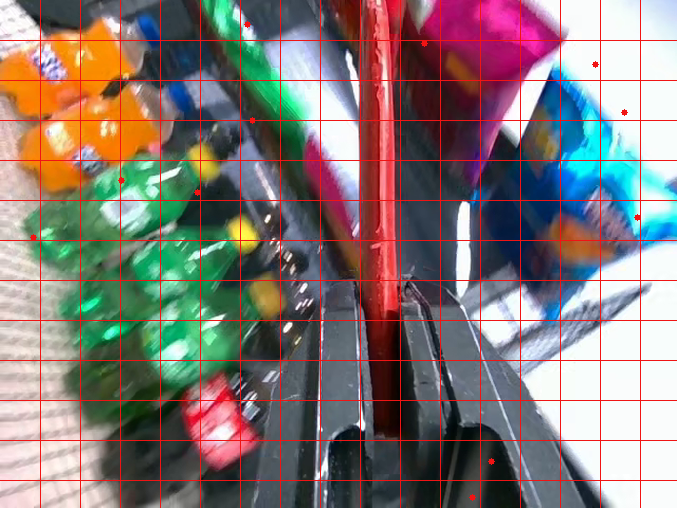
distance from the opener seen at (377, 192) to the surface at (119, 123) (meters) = 0.375
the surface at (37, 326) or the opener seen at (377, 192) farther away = surface at (37, 326)
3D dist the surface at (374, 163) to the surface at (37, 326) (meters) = 0.314
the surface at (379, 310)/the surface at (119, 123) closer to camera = surface at (379, 310)
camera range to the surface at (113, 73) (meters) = 0.428
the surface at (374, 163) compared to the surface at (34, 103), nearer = surface at (374, 163)
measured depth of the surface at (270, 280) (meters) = 0.316
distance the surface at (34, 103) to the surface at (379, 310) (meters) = 0.473
